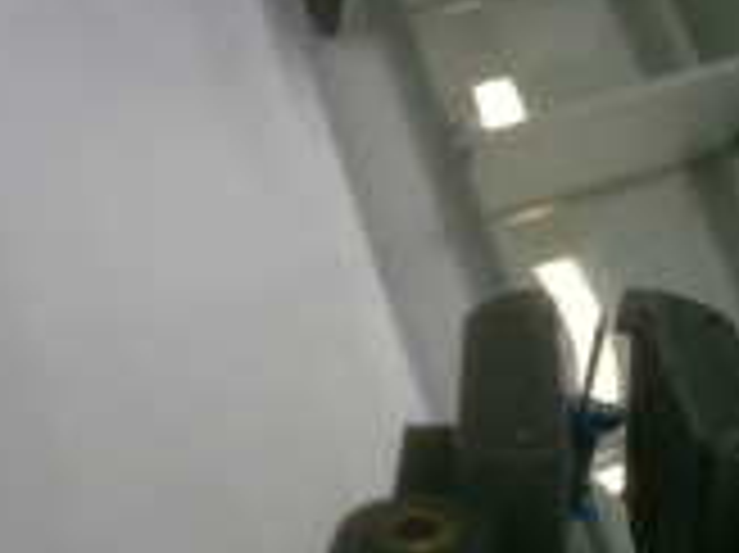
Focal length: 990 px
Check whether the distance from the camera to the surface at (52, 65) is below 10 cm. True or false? false
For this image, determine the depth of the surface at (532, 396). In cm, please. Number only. 7.7
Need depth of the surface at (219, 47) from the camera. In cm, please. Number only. 20.7
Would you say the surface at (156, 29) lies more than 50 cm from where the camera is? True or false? false
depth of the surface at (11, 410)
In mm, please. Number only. 185
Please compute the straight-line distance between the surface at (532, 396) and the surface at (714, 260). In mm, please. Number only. 125
